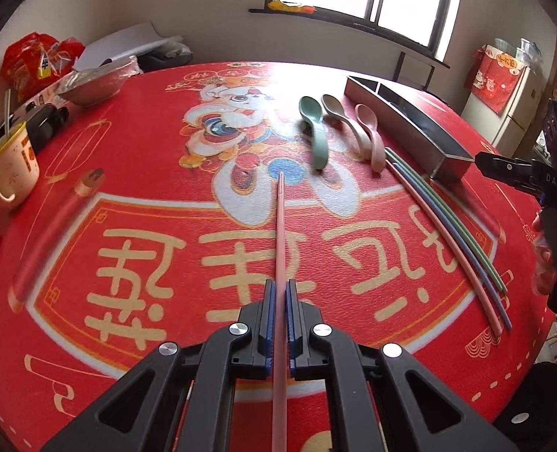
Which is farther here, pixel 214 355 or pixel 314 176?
pixel 314 176

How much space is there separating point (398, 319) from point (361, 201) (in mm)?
105

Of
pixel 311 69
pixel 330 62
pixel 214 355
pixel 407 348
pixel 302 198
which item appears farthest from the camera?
pixel 330 62

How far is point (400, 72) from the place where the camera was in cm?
118.1

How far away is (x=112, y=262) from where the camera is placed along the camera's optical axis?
12.9cm

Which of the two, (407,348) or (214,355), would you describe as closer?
(214,355)

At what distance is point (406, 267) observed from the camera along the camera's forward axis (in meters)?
0.152

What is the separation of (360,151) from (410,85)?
1.679 m

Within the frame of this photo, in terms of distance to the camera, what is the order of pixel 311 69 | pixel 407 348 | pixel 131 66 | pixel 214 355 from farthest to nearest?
pixel 311 69
pixel 131 66
pixel 407 348
pixel 214 355

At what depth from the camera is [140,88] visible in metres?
0.356

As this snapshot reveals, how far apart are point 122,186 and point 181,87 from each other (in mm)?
287

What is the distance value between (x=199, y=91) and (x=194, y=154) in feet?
0.672

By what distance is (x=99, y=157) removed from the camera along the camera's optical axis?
201 mm

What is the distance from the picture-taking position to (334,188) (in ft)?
0.644

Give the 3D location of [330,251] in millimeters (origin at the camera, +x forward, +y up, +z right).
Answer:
(155, -18, 36)

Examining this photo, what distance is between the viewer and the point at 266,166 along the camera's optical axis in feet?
0.677

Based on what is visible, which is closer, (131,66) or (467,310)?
(467,310)

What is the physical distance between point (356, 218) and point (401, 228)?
43 mm

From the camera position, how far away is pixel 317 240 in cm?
15.9

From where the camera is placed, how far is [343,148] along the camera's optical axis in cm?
24.3

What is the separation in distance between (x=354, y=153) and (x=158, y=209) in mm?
209

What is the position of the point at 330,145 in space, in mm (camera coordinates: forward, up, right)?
(242, 90, 58)

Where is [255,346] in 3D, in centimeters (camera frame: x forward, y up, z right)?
(7.4, -4.3, -0.8)
